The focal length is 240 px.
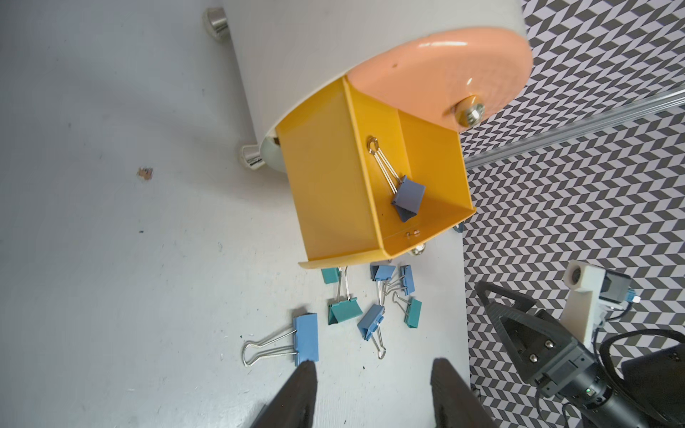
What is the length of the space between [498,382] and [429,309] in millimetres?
408

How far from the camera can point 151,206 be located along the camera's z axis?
19.8 cm

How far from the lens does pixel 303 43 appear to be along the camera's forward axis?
13.9 cm

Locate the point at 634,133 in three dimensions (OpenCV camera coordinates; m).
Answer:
(0.737, -0.239, 0.643)

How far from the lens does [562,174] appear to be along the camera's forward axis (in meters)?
0.727

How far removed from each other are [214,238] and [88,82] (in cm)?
13.8

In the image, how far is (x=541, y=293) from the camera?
721 mm

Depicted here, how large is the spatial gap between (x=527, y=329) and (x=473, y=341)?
2.006 ft

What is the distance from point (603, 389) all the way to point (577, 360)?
0.057m

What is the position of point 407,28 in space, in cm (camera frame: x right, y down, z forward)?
(2.4, -9.4, 12.1)

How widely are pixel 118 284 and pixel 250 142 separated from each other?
17.1cm

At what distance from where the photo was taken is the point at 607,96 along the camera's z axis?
2.010 feet

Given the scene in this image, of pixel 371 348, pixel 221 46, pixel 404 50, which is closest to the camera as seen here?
pixel 404 50

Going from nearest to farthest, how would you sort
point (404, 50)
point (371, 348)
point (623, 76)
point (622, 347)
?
1. point (404, 50)
2. point (371, 348)
3. point (623, 76)
4. point (622, 347)

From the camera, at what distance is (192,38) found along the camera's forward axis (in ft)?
0.785

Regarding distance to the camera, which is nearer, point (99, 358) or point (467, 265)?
point (99, 358)

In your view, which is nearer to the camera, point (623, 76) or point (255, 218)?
point (255, 218)

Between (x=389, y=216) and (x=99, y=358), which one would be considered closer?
(x=99, y=358)

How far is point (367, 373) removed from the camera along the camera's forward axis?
37.4 centimetres

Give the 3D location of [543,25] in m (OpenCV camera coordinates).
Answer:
(0.355, -0.368, 0.465)

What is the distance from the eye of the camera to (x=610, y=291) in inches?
9.96

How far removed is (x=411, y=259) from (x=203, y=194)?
1.347 feet

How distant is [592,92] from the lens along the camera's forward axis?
60.5cm
